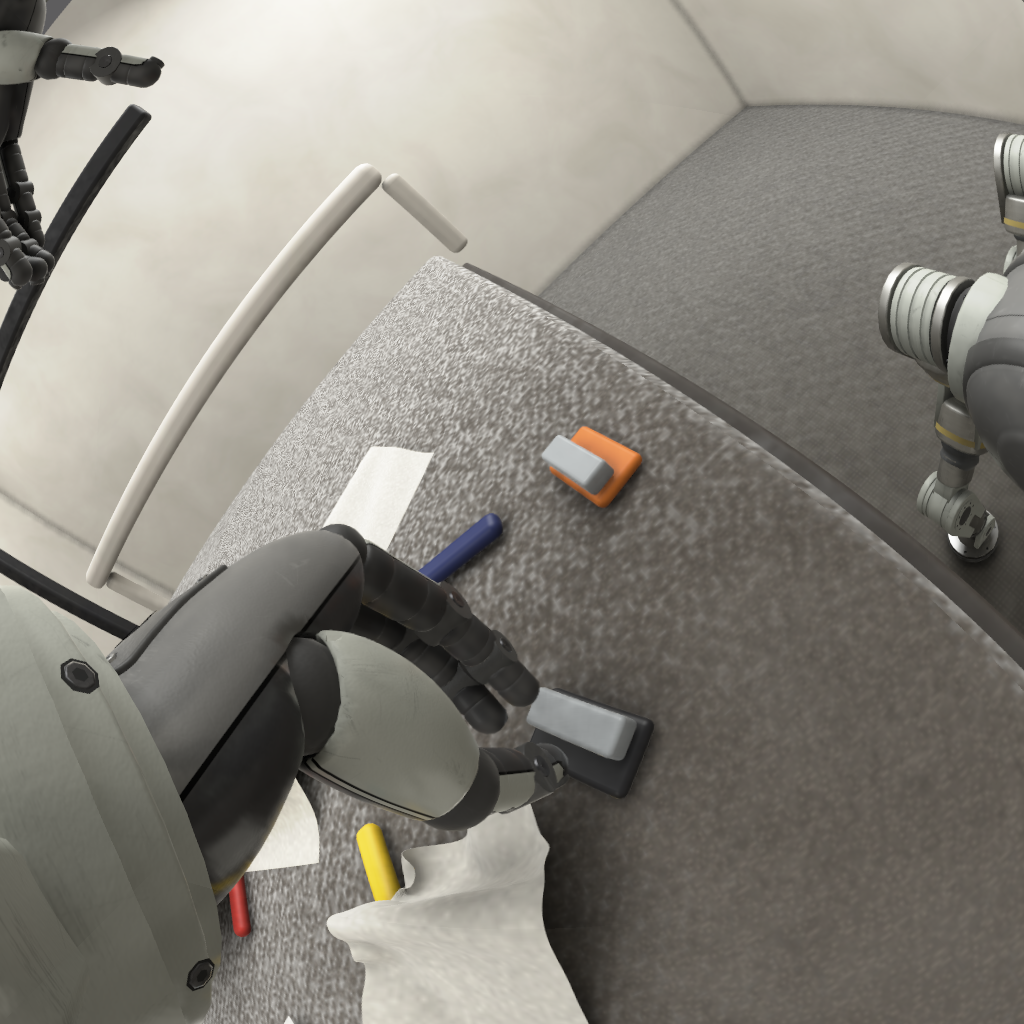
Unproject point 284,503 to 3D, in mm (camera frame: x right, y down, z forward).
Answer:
(-246, -9, 540)

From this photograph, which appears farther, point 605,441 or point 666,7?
point 666,7

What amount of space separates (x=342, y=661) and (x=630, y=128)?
96.94 inches

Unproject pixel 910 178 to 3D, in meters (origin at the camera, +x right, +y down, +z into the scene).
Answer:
(1.169, -0.978, 1.027)

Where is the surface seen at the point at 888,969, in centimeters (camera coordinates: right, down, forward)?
(9.2, 11.2, 7.1)

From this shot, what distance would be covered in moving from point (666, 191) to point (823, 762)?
2347mm

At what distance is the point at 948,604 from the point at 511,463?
0.711 ft

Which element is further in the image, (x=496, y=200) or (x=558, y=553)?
(x=496, y=200)

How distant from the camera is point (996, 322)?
0.931 feet

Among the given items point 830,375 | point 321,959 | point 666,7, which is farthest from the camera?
point 666,7

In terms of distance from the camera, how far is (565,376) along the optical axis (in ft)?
0.95

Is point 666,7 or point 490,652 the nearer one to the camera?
point 490,652

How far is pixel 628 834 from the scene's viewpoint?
141 mm

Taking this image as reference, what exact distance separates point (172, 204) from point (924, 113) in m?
2.72

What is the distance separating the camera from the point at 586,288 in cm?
189.8

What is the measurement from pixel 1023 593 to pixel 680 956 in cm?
86.6

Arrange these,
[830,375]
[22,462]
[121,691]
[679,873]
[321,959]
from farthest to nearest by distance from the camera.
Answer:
[22,462] > [830,375] > [321,959] > [679,873] > [121,691]

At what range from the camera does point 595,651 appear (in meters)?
0.19

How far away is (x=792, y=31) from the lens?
1.22 m

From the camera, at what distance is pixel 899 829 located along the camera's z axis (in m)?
0.09

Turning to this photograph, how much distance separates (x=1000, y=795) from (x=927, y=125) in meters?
2.09

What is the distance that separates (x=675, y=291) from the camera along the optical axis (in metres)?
1.52

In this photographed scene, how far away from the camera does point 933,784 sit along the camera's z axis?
0.09m
